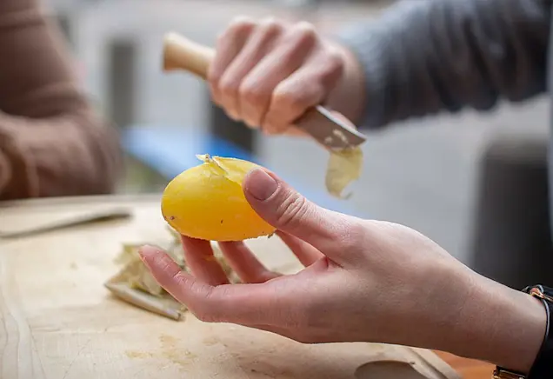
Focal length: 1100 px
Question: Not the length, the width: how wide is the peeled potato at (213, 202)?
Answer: 4.2 cm.

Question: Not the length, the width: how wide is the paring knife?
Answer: 1.9 cm.

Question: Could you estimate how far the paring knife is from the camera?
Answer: 70.3 cm.

